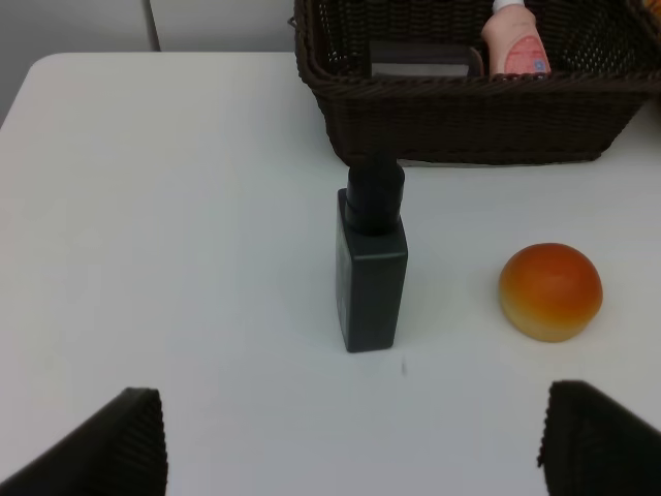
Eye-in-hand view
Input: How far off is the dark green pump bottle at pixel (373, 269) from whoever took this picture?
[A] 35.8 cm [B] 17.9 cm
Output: [A] 35.8 cm
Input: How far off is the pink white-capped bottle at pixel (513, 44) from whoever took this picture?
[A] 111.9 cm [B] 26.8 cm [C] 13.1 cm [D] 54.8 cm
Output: [D] 54.8 cm
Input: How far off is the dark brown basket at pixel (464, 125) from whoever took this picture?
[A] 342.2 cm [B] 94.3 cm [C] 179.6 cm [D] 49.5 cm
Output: [D] 49.5 cm
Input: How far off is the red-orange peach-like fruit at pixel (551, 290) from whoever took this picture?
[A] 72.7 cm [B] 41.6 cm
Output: [B] 41.6 cm
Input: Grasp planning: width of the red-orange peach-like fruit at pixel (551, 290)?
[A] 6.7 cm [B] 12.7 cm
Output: [A] 6.7 cm
